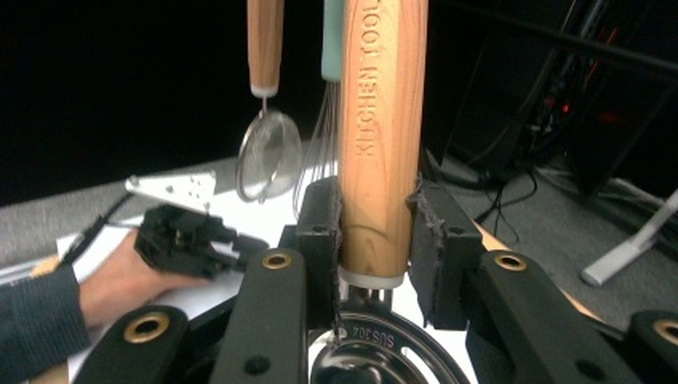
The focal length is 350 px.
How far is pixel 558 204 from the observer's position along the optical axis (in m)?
1.70

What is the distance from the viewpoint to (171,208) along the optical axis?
33.1cm

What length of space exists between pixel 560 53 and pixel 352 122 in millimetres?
1548

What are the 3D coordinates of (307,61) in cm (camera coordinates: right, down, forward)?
(-12.1, -51.4, 137.4)

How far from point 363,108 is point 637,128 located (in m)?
1.66

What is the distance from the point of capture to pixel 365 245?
9.7 centimetres

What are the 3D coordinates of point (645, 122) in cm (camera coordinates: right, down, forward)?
(112.8, -25.4, 126.8)

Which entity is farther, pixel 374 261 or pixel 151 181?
pixel 151 181

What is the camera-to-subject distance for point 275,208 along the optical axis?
0.54 meters

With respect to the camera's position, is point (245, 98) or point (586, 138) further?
point (586, 138)

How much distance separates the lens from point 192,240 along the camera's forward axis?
0.35 metres

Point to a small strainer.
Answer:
(267, 156)

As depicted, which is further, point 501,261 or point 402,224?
point 402,224

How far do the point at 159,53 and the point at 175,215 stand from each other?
951 millimetres

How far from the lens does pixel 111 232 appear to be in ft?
1.52

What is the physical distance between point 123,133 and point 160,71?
25.3cm

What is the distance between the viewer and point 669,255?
4.880 feet

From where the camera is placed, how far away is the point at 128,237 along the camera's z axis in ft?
1.17
